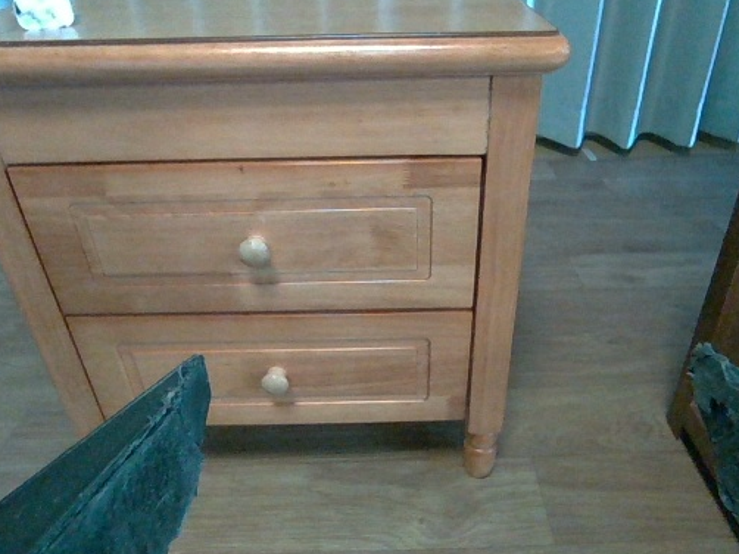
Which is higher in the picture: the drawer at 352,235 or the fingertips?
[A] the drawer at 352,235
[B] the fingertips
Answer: A
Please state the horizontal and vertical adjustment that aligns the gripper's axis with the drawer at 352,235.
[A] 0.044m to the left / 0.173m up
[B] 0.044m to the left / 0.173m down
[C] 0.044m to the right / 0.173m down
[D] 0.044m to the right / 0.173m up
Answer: B
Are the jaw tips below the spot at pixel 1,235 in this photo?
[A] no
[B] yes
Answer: B
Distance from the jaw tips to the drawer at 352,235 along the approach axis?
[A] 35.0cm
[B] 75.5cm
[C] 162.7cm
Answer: A
